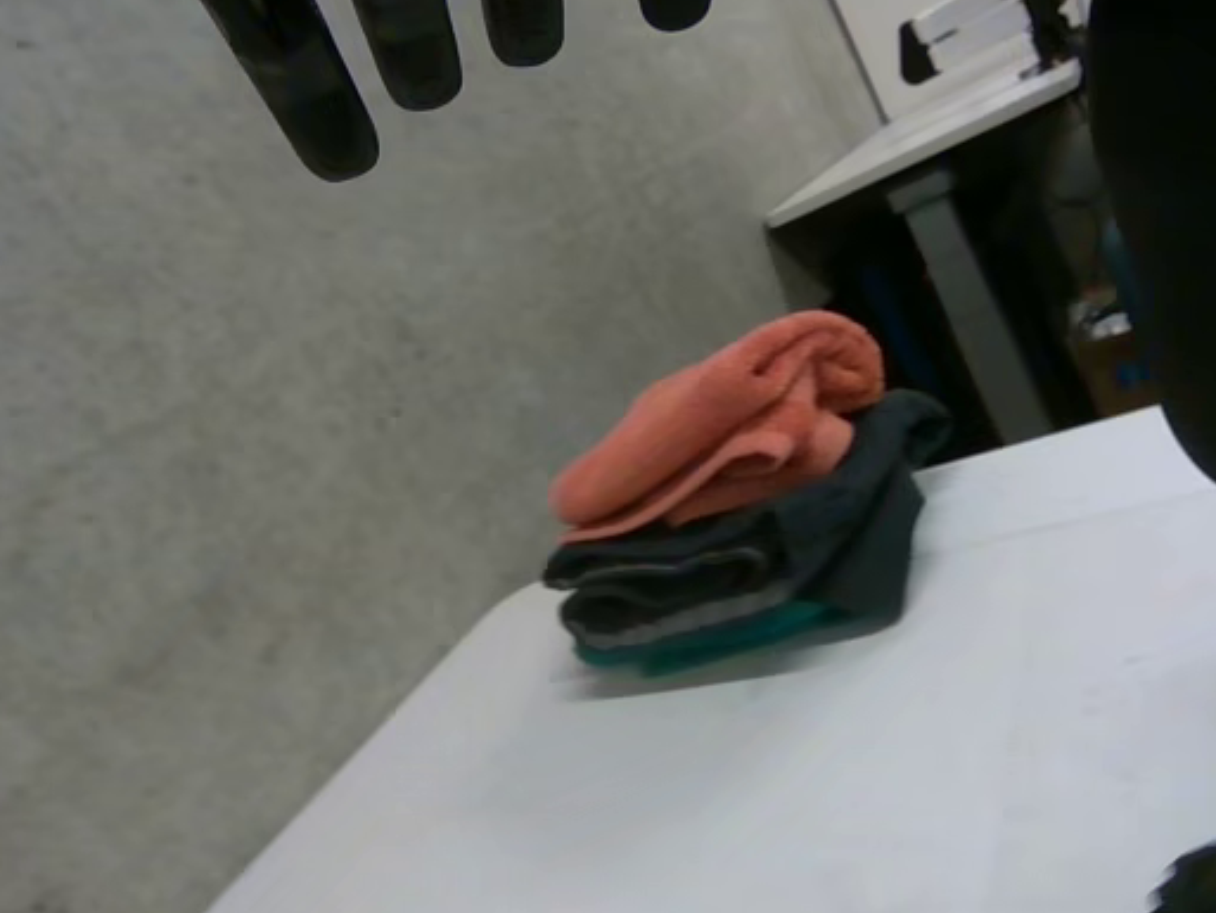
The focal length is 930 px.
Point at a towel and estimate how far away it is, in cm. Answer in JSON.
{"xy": [738, 428], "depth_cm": 52.7}
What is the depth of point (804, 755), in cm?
45.9
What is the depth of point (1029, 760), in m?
0.387
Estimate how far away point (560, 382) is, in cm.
109.4
